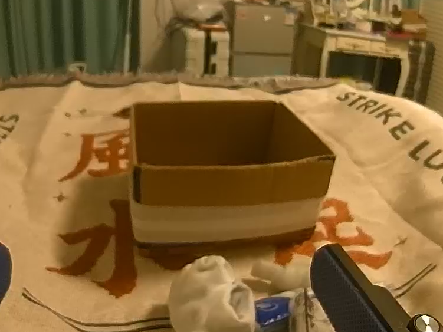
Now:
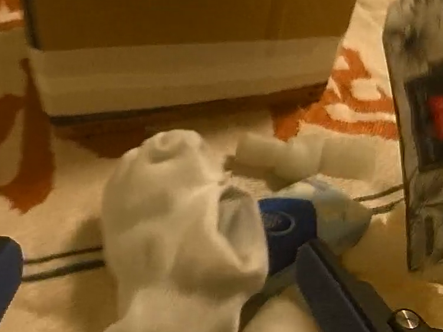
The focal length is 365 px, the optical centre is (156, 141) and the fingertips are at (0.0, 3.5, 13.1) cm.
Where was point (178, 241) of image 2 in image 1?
[209, 309]
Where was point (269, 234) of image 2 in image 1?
[258, 308]
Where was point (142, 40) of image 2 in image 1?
[197, 205]
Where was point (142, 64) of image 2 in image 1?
[196, 217]
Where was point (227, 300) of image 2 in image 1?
out of view
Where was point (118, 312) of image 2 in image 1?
out of view
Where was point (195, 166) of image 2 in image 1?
[220, 274]
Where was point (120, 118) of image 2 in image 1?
[180, 247]
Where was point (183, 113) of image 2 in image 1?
[217, 246]
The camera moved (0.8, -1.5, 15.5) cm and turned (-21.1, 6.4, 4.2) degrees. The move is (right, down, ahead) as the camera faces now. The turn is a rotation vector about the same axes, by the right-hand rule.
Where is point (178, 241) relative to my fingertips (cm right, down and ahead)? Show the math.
In image 1: (209, 309)
Lens distortion: too large to triangulate
Estimated depth ≈ 13.6 cm
Right of the camera = (x − centre x) × depth / focal length = (178 − 156) × 13.6 / 365 = 0.8 cm
Down from the camera = (y − centre y) × depth / focal length = (241 − 141) × 13.6 / 365 = 3.7 cm
Offset = (right, down, depth) − fingertips = (0.8, 3.7, 13.6) − (0.0, 3.5, 13.1) = (0.8, 0.2, 0.5) cm
Between the fingers? yes
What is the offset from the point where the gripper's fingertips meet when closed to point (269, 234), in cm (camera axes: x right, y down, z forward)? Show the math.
In image 1: (258, 308)
Lens distortion: too large to triangulate
Estimated depth ≈ 16.4 cm
Right of the camera ≈ 5.4 cm
Down from the camera ≈ 4.4 cm
Offset = (right, down, depth) − fingertips = (5.4, 4.4, 16.4) − (0.0, 3.5, 13.1) = (5.4, 0.9, 3.3) cm
Between the fingers? no
